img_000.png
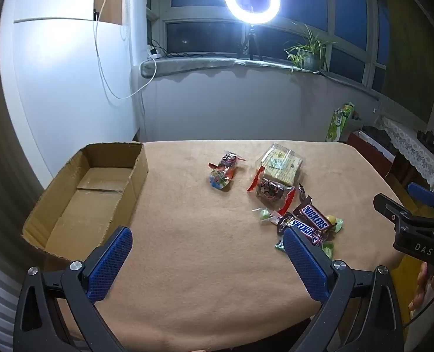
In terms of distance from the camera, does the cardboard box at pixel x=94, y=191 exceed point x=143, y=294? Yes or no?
yes
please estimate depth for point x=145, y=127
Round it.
It's about 83 cm away.
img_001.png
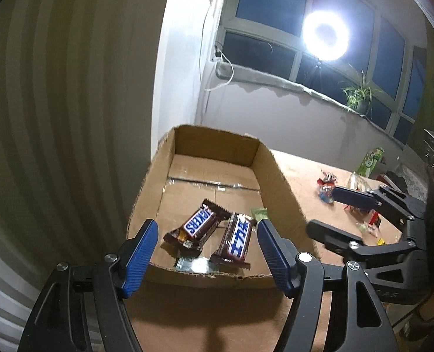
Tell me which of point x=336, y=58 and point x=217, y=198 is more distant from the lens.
Point x=336, y=58, it's more distant.
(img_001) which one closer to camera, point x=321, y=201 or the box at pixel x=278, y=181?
Going with the box at pixel x=278, y=181.
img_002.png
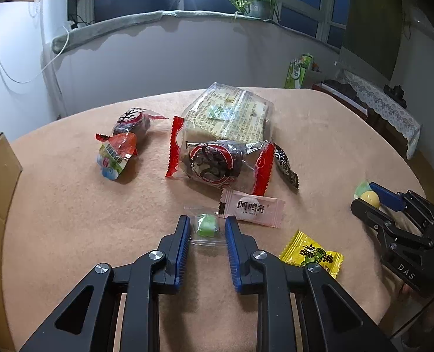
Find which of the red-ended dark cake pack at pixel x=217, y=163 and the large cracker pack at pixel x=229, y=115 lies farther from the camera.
The large cracker pack is deeper.
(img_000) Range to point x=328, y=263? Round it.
Estimated at 7 cm.
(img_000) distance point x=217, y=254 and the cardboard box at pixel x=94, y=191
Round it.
approx 27 cm
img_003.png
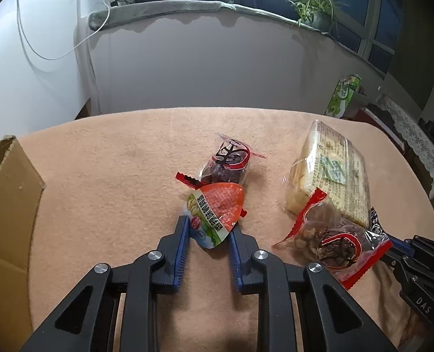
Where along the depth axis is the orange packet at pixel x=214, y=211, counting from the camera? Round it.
I'd estimate 11 cm.
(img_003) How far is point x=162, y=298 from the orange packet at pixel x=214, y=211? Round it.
The distance is about 7 cm.
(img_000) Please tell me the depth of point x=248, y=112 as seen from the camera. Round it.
Around 84 cm.
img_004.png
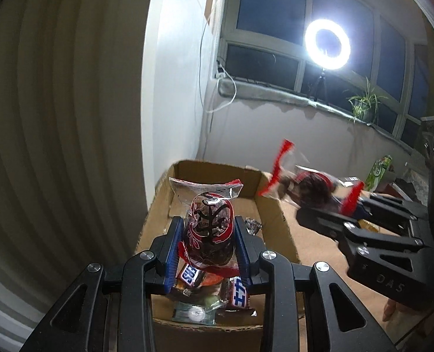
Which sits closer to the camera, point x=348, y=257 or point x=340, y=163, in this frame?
Point x=348, y=257 is closer to the camera.
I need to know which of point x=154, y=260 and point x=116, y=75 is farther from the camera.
Probably point x=116, y=75.
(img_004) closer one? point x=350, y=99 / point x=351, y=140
It's point x=350, y=99.
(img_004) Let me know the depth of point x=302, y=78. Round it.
Maybe 127 cm.
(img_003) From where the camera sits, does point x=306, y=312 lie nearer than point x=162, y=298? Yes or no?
yes
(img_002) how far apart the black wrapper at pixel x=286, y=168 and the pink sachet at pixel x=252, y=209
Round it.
Somewhere around 6 cm.
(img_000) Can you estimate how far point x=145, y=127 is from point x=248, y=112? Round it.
I'd say 52 cm.
